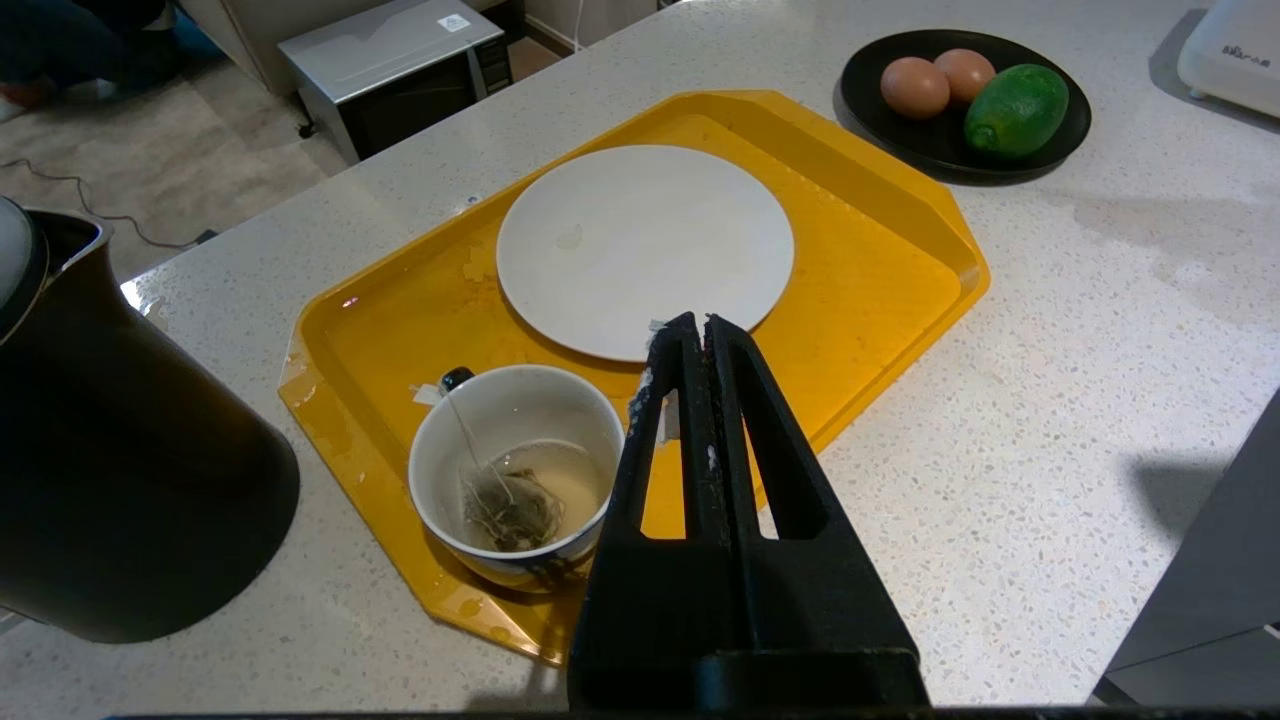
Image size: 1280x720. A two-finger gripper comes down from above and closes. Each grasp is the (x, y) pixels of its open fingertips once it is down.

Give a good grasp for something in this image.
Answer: [[959, 98], [1068, 142]]

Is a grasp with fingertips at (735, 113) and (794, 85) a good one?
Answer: No

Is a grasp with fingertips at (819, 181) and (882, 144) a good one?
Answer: Yes

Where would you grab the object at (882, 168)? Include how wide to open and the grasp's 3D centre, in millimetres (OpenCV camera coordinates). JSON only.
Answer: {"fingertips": [[813, 181], [912, 160]], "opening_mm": 85, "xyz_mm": [170, -153, 502]}

